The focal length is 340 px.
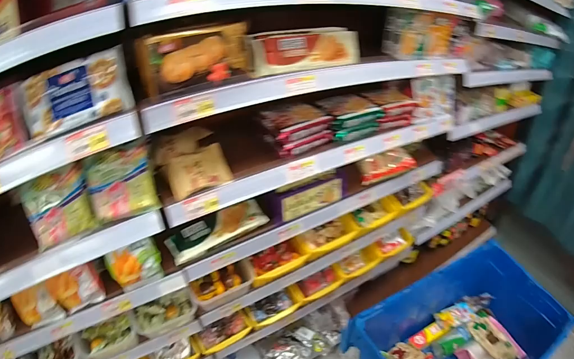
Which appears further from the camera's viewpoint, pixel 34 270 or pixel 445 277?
pixel 445 277

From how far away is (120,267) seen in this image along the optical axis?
0.603 m

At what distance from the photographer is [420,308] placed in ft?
3.025

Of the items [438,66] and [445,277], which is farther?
[445,277]

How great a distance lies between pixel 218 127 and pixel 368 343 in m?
0.629

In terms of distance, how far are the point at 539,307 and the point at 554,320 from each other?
2.84 inches

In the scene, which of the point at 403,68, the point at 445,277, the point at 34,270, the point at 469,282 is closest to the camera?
the point at 34,270

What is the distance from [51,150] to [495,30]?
1165mm

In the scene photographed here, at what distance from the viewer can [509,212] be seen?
1716 millimetres

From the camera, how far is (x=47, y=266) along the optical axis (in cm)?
50.7

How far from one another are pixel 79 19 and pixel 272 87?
366 mm

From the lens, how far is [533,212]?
156.7 centimetres

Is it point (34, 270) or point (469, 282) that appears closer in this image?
point (34, 270)

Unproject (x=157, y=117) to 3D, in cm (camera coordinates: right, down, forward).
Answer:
(-20.6, -10.1, 51.1)

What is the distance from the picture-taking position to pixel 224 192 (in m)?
0.672

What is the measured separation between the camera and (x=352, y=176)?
0.918 m

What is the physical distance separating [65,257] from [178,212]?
0.240 metres

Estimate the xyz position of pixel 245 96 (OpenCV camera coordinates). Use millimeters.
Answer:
(-75, -148, 601)

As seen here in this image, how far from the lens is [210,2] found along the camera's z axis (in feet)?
1.548

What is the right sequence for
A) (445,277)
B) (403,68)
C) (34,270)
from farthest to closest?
1. (445,277)
2. (403,68)
3. (34,270)

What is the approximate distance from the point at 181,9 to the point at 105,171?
321 mm

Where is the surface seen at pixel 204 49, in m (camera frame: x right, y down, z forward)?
(-0.137, -0.212, 0.519)

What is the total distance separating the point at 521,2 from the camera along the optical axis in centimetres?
97.3
